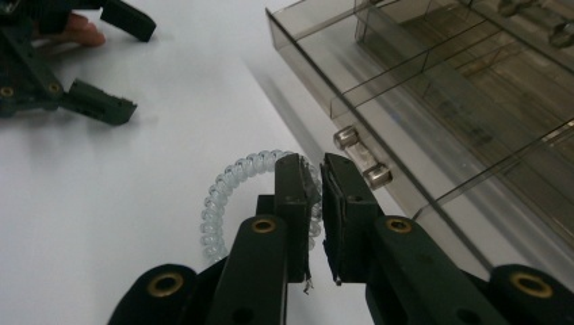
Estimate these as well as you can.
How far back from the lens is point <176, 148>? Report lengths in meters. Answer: 0.206
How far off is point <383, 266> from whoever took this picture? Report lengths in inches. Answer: 2.5
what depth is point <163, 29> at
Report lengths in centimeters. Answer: 27.8
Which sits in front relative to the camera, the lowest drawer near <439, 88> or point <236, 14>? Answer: lowest drawer near <439, 88>
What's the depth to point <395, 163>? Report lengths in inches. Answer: 4.9
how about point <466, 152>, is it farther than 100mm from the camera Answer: Yep
